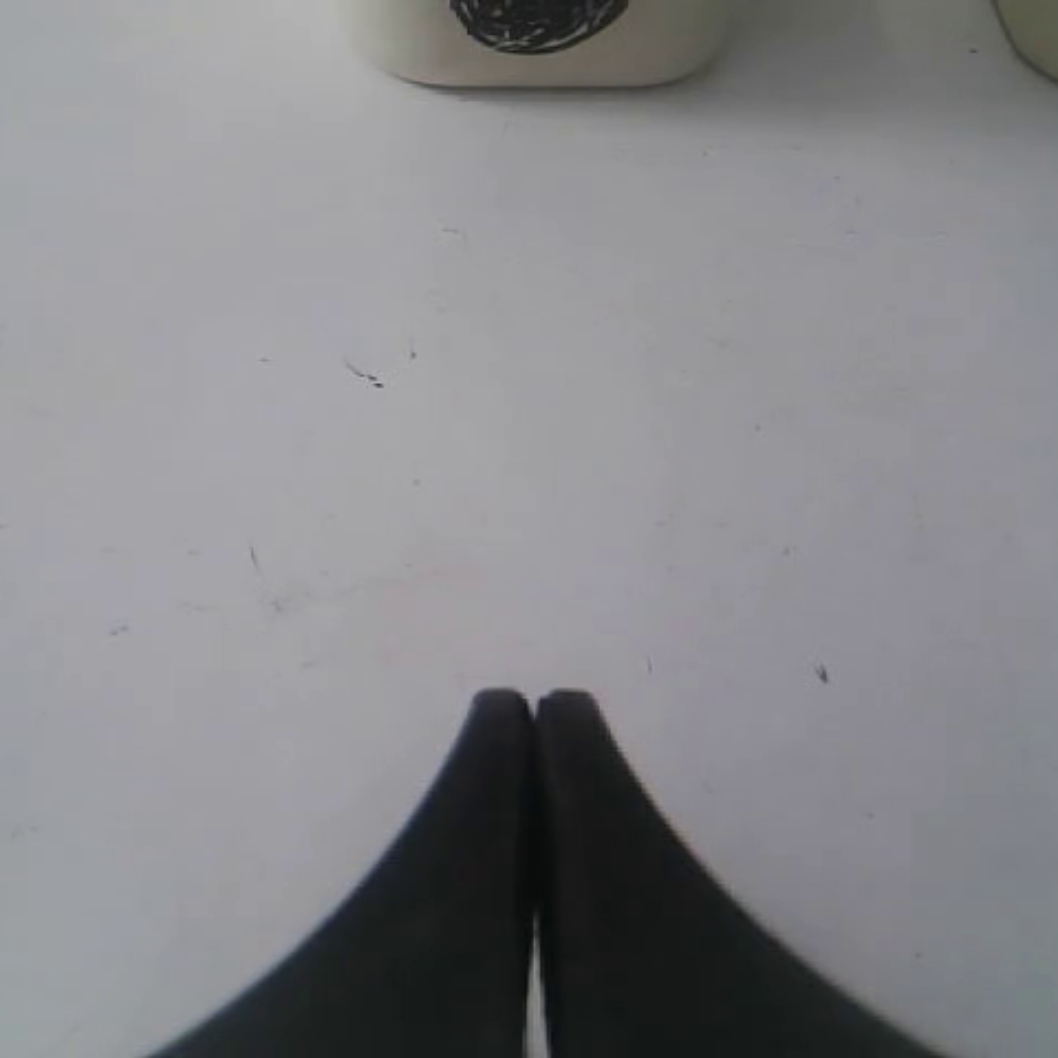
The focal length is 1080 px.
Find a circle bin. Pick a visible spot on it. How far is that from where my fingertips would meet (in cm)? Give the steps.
Where the fingertips would meet: at (533, 769), depth ≈ 12.0 cm
Circle bin: at (437, 42), depth ≈ 40.9 cm
Forward = object depth − fingertip depth = 40.9 − 12.0 = 28.9 cm
Right of the fingertips ≈ -3.2 cm
Down from the fingertips ≈ -19.6 cm
Distance = √(forward² + right² + down²) = √(28.9² + (-3.2)² + (-19.6)²) = 35.1 cm
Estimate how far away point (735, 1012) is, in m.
0.063
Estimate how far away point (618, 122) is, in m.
0.422
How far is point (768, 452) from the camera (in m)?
0.303
